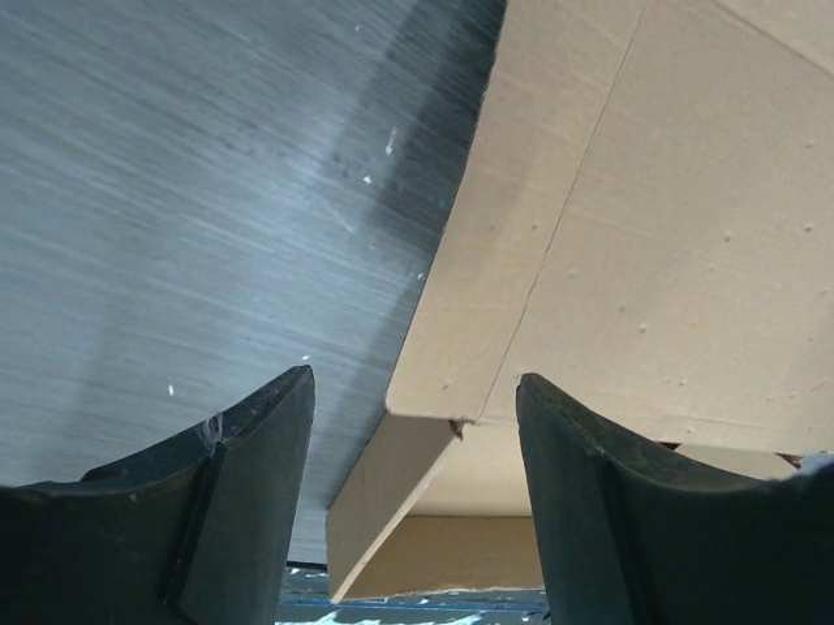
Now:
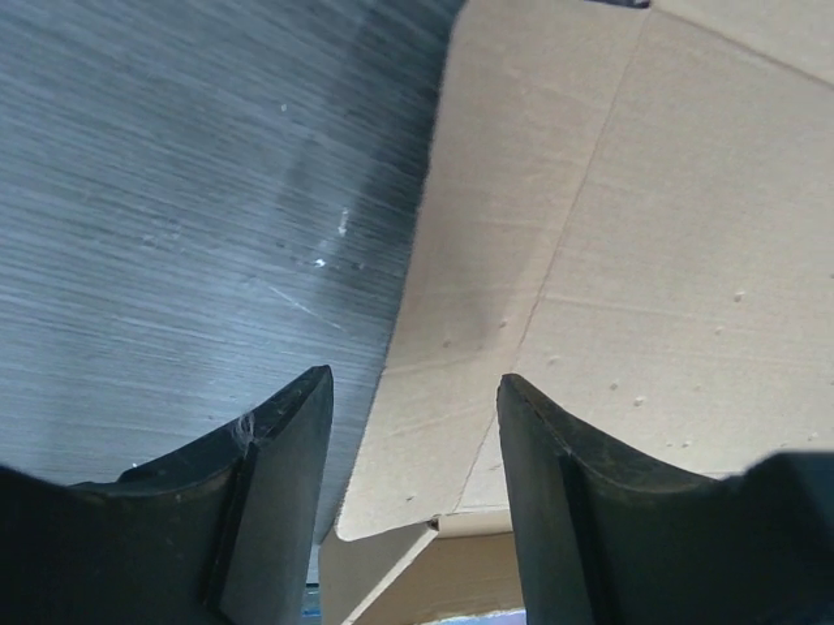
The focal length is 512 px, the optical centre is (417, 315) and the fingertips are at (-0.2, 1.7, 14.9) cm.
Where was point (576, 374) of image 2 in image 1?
[591, 291]
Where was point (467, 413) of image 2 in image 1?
[500, 309]
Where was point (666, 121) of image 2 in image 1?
[670, 65]
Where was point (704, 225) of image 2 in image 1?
[699, 164]
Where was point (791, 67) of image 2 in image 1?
[767, 34]
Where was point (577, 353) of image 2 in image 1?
[593, 270]
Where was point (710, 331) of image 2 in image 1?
[704, 267]
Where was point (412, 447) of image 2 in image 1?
[454, 327]
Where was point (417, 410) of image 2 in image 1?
[462, 289]
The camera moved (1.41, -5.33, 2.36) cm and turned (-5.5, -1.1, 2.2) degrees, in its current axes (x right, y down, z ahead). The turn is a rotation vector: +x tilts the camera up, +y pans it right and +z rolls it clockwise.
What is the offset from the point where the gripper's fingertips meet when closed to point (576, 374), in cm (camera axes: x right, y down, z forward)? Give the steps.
Match in image 1: (591, 291)
Lens distortion: small
Corrected for the turn = (591, 291) rotated by (5.5, 1.1, -2.2) degrees = (602, 234)
Shift in y = 234 - 374 = -140 px
Pixels from centre = 234 - 315 = -81 px
Depth = (focal length * move down - pixels from centre * move ahead) / shift = (512 * (-5.33) - (-81) * 2.36) / (-140) = (-2728.96 - (-191.16)) / (-140) = -2537.8 / (-140) = 18.1 cm
Right of the camera = (x - centre x) * depth / focal length = (576 - 417) * 18.1 / 512 = 5.6 cm
Down from the camera = (y - centre y) * depth / focal length = (374 - 315) * 18.1 / 512 = 2.1 cm
Offset = (right, down, depth) - fingertips = (5.6, 2.1, 18.1) - (-0.2, 1.7, 14.9) = (5.8, 0.4, 3.2) cm
Would closing now pinch that exact spot? no
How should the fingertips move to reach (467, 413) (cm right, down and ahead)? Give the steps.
Match in image 1: (500, 309)
Lens distortion: small
Corrected for the turn = (500, 309) rotated by (5.5, 1.1, -2.2) degrees = (509, 256)
Shift in y = 256 - 413 = -157 px
Pixels from centre = 256 - 315 = -59 px
Depth = (focal length * move down - pixels from centre * move ahead) / shift = (512 * (-5.33) - (-59) * 2.36) / (-157) = (-2728.96 - (-139.24)) / (-157) = -2589.72 / (-157) = 16.5 cm
Right of the camera = (x - centre x) * depth / focal length = (467 - 417) * 16.5 / 512 = 1.6 cm
Down from the camera = (y - centre y) * depth / focal length = (413 - 315) * 16.5 / 512 = 3.2 cm
Offset = (right, down, depth) - fingertips = (1.6, 3.2, 16.5) - (-0.2, 1.7, 14.9) = (1.8, 1.5, 1.6) cm
Would closing now pinch that exact spot? no
